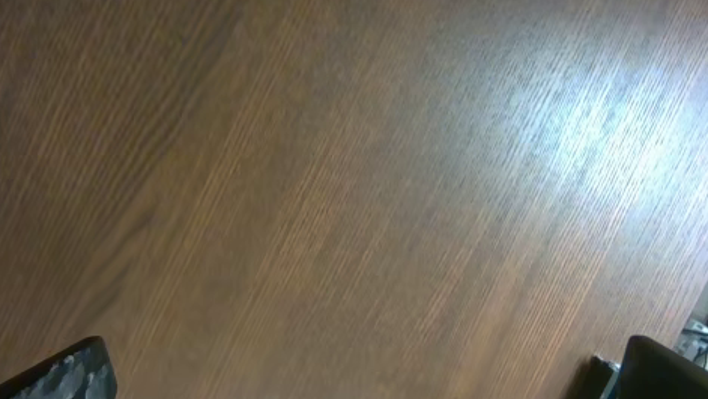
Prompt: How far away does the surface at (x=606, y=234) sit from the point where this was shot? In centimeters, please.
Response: ~33.5 centimeters

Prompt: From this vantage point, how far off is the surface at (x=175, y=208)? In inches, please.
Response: ~11.2 inches

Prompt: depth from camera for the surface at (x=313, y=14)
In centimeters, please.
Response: ~27.6 centimeters

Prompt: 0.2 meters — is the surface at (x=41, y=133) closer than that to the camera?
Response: No

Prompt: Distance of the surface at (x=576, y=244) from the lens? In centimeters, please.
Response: ~33.2 centimeters

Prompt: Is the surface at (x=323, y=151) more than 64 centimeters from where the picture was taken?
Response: No

